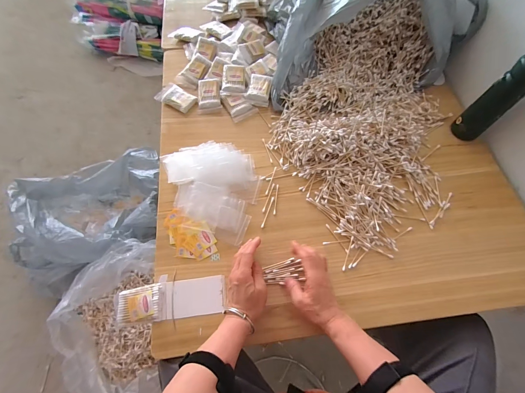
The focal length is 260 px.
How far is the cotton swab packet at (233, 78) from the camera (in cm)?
63.6
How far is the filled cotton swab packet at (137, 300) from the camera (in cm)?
44.5
